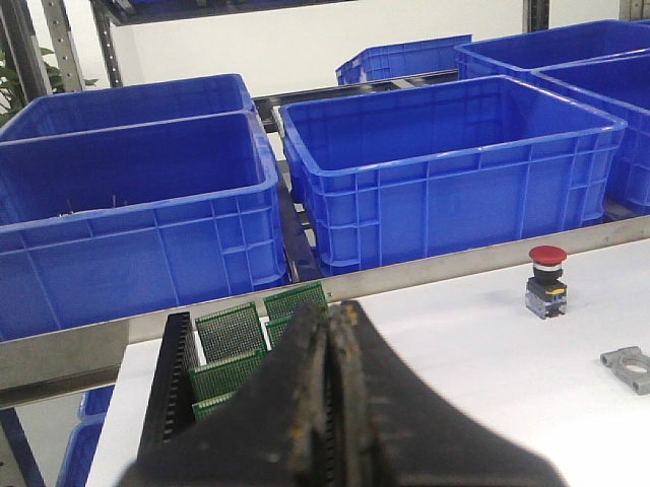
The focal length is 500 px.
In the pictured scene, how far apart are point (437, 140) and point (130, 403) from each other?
2.241 ft

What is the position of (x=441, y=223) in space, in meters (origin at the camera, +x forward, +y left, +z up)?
(0.664, -0.154, -0.004)

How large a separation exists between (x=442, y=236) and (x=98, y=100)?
2.684 feet

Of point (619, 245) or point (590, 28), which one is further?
point (590, 28)

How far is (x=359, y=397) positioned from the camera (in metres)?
0.082

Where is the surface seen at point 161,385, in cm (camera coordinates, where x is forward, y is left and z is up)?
(39.0, 12.7, -12.8)

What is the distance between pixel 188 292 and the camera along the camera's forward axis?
24.61 inches

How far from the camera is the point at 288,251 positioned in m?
0.718

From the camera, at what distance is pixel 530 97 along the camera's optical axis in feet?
2.782

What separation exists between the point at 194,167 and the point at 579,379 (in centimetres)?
65.3

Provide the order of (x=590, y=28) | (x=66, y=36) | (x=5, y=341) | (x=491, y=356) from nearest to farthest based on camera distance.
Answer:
(x=491, y=356), (x=5, y=341), (x=590, y=28), (x=66, y=36)

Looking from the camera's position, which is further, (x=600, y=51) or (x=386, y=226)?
(x=600, y=51)

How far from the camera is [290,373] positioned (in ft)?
0.283

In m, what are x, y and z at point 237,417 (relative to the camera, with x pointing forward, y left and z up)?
(0.070, 0.012, -0.028)

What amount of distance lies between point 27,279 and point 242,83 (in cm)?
62.0

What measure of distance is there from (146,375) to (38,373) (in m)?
0.164

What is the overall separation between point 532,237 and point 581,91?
0.906 feet

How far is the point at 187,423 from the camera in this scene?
1.230ft

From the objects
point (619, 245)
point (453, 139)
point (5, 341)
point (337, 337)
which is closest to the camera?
point (337, 337)

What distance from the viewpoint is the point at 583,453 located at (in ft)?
1.309

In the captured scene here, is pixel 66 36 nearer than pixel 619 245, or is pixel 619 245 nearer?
pixel 619 245

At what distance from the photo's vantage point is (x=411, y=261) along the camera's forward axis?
679mm

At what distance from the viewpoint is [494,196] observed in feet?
2.169
